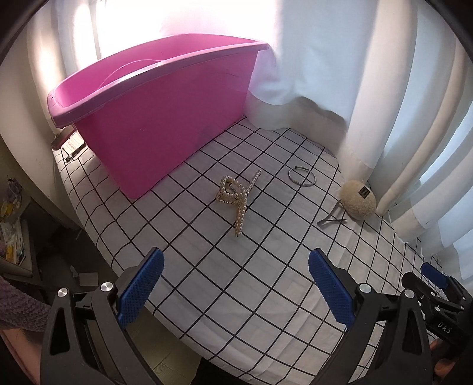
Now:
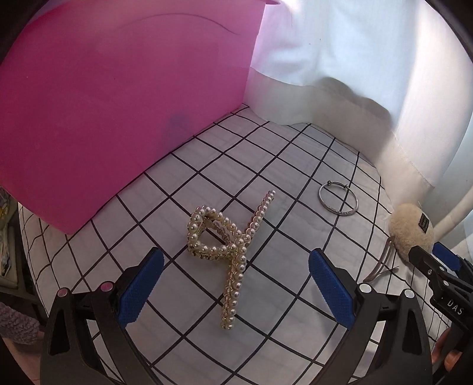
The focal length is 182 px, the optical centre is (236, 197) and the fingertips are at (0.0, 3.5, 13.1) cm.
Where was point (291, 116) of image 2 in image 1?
[275, 123]
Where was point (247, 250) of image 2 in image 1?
[247, 200]
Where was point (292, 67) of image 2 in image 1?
[275, 94]
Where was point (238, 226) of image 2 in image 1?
[243, 187]
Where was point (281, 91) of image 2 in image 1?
[268, 108]
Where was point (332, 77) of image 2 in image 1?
[304, 96]
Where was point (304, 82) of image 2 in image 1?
[283, 102]
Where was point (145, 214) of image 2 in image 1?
[188, 184]
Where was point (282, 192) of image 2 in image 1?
[266, 172]
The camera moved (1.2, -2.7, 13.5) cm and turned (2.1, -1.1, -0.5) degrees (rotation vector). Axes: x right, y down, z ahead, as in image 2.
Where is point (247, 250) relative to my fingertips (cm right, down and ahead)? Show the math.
Same point in image 1: (247, 200)
Lens distortion: too large to triangulate
Estimated depth ≈ 14.0 cm
Right of the camera = (x - centre x) · depth / focal length = (247 - 236) · 14.0 / 182 = 0.8 cm
Down from the camera = (y - centre y) · depth / focal length = (250 - 197) · 14.0 / 182 = 4.1 cm
Offset = (right, down, depth) - fingertips = (0.8, 4.1, 14.0) - (0.0, 3.5, 13.1) = (0.8, 0.6, 0.9) cm
Between the fingers? maybe
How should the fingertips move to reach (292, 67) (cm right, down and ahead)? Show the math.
Same point in image 1: (275, 94)
Lens distortion: too large to triangulate
Estimated depth ≈ 17.7 cm
Right of the camera ≈ 7.0 cm
Down from the camera ≈ -16.3 cm
Offset = (right, down, depth) - fingertips = (7.0, -16.3, 17.7) - (0.0, 3.5, 13.1) = (7.0, -19.8, 4.6) cm
Between the fingers? no
